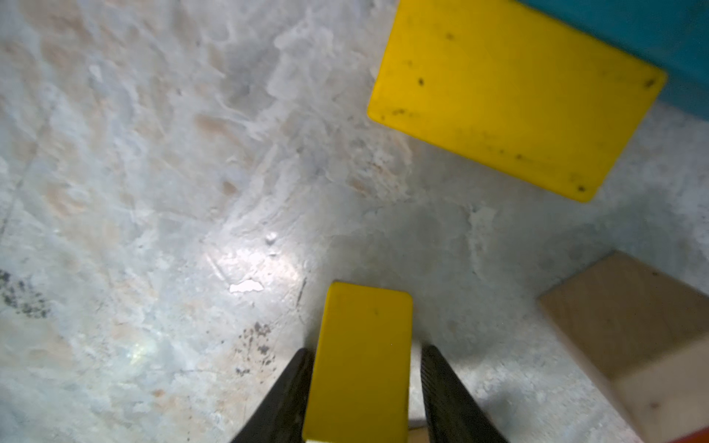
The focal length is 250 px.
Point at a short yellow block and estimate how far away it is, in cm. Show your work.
Position in the image: (358, 400)
Edges: (315, 361), (408, 369)
Size in pixels = sqrt((408 - 315)^2 + (369 - 361)^2) = 93 px
Physical size ≈ 2.9 cm
Depth = focal length * physical size / size in pixels = 250 * 2.9 / 93 = 7.8 cm
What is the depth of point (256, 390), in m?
0.102
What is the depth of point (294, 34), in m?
0.064
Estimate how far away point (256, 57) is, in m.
0.066
